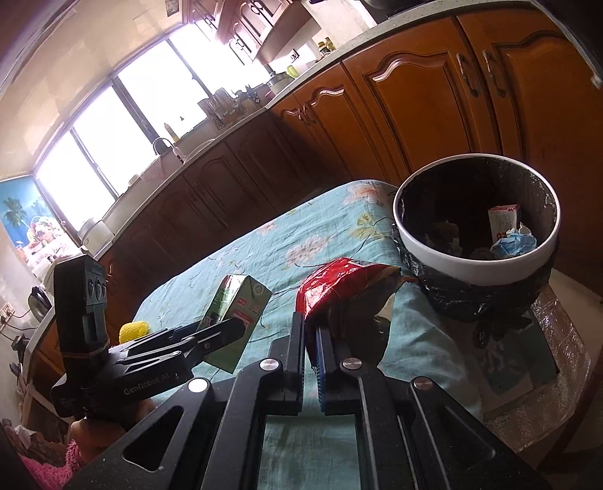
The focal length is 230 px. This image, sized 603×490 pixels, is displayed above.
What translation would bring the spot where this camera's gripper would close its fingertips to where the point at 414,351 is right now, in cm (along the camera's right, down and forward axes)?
(8.5, 3.6, 3.0)

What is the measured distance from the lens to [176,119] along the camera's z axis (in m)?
1.543

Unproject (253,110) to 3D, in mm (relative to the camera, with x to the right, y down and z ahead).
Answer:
(-417, -1185, 1552)

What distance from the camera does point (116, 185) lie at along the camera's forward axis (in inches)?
62.74

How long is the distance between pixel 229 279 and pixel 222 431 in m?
0.161

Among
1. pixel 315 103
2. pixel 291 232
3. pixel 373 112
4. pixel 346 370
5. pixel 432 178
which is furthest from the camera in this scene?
pixel 315 103

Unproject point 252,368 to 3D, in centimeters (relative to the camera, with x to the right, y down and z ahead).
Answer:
(-1.9, 3.9, 7.5)

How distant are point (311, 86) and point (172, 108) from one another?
153.6cm

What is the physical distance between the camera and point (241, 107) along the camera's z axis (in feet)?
4.950

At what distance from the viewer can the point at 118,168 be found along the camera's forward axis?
1546mm

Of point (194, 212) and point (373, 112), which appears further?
point (194, 212)

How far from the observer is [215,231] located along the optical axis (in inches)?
60.21

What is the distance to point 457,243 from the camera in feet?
0.757

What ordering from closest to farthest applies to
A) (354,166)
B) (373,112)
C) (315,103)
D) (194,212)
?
(373,112)
(315,103)
(354,166)
(194,212)

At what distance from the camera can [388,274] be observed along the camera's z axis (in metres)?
0.119

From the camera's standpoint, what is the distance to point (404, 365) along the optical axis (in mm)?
155

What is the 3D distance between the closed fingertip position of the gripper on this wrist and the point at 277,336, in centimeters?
13.8

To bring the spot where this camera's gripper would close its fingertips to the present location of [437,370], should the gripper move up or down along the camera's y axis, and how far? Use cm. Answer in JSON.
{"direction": "down", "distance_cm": 4.7}

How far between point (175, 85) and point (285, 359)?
2411 millimetres

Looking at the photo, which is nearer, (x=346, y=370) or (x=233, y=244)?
(x=346, y=370)

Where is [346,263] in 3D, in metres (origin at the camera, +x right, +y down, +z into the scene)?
(0.023, 0.002, 0.126)

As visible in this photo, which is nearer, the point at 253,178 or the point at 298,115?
the point at 298,115

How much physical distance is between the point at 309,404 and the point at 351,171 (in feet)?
3.730

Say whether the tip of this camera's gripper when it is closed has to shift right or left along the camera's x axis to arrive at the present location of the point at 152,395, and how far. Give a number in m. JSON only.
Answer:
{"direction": "left", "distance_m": 0.086}

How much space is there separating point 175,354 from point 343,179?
1.288 metres

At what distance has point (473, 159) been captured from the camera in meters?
0.235

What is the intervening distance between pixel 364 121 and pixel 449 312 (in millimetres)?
805
